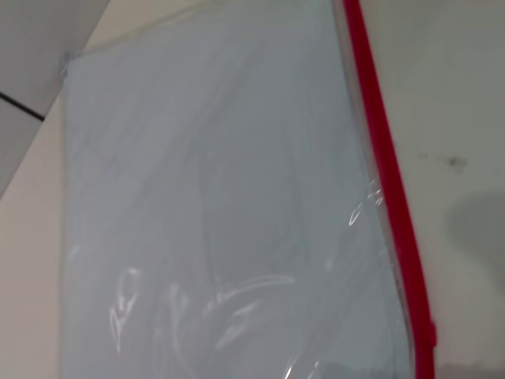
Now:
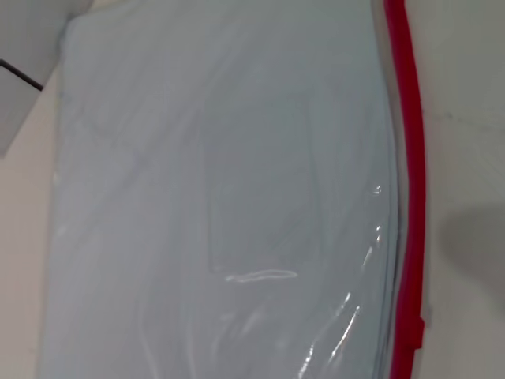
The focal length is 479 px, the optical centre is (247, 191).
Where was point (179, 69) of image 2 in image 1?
[169, 103]
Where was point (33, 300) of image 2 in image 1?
[45, 312]
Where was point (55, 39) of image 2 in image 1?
[56, 74]
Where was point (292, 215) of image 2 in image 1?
[269, 234]
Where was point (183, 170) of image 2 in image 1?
[174, 194]
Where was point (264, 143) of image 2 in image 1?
[244, 170]
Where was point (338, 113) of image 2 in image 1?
[307, 143]
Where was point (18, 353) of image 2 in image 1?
[33, 359]
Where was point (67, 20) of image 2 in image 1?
[66, 56]
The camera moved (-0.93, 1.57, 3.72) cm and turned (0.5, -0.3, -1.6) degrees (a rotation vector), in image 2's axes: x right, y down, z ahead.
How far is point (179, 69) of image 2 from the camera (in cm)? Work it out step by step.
Match in image 1: (169, 103)
Lens distortion: small
With the camera's turn undone = (169, 103) rotated by (-0.5, 0.3, 1.6) degrees = (174, 105)
Disparity in y = 105 - 69 = 36 px
Pixels from centre = 105 - 191 = -86 px
Depth = (focal length * move down - pixels from centre * move ahead) / disparity = (479 * 1.57 - (-86) * 3.72) / 36 = (752.03 - (-319.92)) / 36 = 1071.95 / 36 = 29.8 cm
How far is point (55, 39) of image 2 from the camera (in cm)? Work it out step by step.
Match in image 1: (56, 74)
Lens distortion: small
With the camera's turn undone = (56, 74) rotated by (-0.5, 0.3, 1.6) degrees = (63, 73)
Disparity in y = 73 - 39 = 34 px
Pixels from centre = 73 - 191 = -118 px
Depth = (focal length * move down - pixels from centre * move ahead) / disparity = (479 * 1.57 - (-118) * 3.72) / 34 = (752.03 - (-438.96)) / 34 = 1190.99 / 34 = 35.0 cm
